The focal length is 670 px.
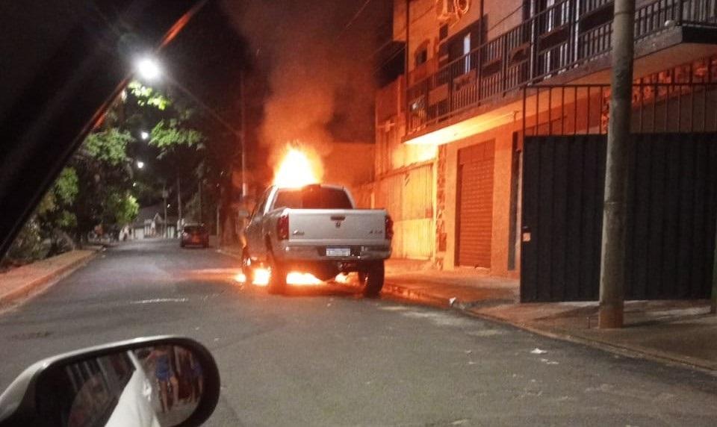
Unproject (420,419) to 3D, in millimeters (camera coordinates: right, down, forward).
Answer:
(448, 1480, 4828)

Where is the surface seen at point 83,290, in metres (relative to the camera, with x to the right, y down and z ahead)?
(-5.84, 1.63, 14.26)

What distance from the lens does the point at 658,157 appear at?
9.80 metres

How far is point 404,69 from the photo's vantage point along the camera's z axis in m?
22.0

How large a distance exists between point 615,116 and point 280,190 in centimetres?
770

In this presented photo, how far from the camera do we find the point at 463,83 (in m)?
16.4

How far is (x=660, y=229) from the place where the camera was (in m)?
9.82

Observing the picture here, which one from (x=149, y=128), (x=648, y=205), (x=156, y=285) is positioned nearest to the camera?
(x=648, y=205)

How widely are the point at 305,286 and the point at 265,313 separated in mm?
4484

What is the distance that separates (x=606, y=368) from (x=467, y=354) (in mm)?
1379

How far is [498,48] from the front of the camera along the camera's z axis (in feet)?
48.9

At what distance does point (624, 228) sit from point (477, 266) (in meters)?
8.47

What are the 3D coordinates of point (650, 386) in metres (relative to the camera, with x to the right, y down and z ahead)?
(2.47, 1.47, 5.69)

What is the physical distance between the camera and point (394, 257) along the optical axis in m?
22.4

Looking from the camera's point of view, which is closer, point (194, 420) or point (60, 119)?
point (60, 119)

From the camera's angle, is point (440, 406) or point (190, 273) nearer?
point (440, 406)

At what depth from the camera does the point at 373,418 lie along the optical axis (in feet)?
15.9

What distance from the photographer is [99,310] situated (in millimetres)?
10742

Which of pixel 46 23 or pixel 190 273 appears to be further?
pixel 190 273

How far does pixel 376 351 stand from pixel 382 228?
5327 mm

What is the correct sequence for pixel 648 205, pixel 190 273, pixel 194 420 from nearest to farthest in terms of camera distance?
pixel 194 420
pixel 648 205
pixel 190 273

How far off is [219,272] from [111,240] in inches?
1968

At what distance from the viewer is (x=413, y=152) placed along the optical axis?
68.1 feet
